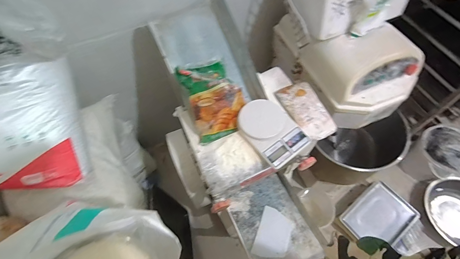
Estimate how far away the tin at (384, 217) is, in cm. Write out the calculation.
Opposite edges: (356, 239), (399, 196)
Physical size: about 31.9 cm
Size in pixels = sqrt((399 - 356)^2 + (239 - 196)^2) = 61 px
Focal length: about 240 px
Distance = focal length * physical size / size in pixels = 240 * 31.9 / 61 = 125.5 cm
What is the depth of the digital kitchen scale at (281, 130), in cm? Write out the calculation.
Opposite edges: (245, 104), (296, 156)
Physical size: about 22.7 cm
Size in pixels = sqrt((296 - 245)^2 + (156 - 104)^2) = 73 px
Distance = focal length * physical size / size in pixels = 240 * 22.7 / 73 = 74.6 cm
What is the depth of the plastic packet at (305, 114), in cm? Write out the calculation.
Opposite edges: (289, 85), (325, 138)
Physical size: about 21.5 cm
Size in pixels = sqrt((325 - 289)^2 + (138 - 85)^2) = 64 px
Distance = focal length * physical size / size in pixels = 240 * 21.5 / 64 = 80.6 cm
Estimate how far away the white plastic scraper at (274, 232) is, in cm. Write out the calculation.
Opposite edges: (275, 209), (260, 257)
Physical size: about 20.4 cm
Size in pixels = sqrt((275 - 260)^2 + (257 - 209)^2) = 50 px
Distance = focal length * physical size / size in pixels = 240 * 20.4 / 50 = 97.9 cm
